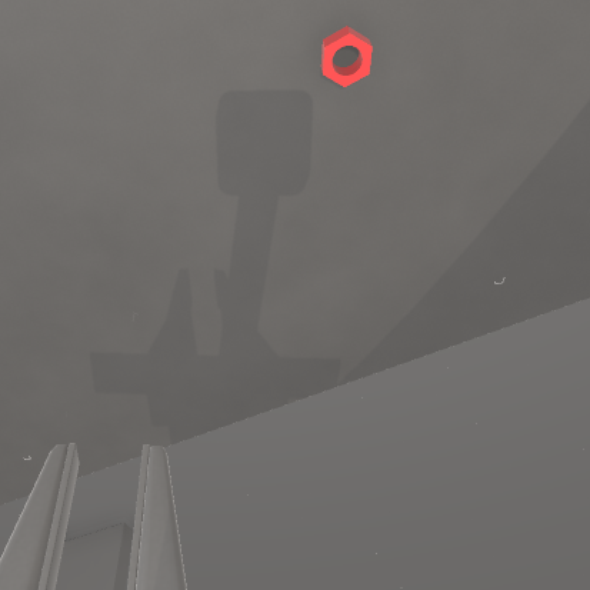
Query: Would you say the nut is left or right of the gripper?
Result: right
Query: Relative to my fingertips, how far to the side is the spot at (522, 46)?
Result: right 122 millimeters
Query: If we only count the gripper's forward direction, how far is the nut from the fingertips?
Result: roughly 170 millimeters
